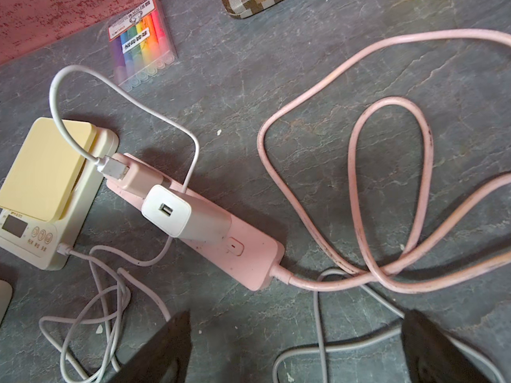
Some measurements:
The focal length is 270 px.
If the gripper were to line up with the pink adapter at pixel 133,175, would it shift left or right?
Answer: Left, no doubt.
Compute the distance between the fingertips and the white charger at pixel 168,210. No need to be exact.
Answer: It measures 0.15 m.
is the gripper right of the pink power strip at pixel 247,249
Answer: Yes
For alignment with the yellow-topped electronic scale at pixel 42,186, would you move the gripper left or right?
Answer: left
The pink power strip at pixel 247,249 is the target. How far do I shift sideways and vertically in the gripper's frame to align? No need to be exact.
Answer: To center the pink power strip at pixel 247,249 on the tool axis, the gripper moves 0.04 m to the left and 0.07 m down.
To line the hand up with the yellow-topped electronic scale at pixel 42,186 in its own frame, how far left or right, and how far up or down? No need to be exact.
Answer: You'd move 0.32 m to the left and 0.07 m down.
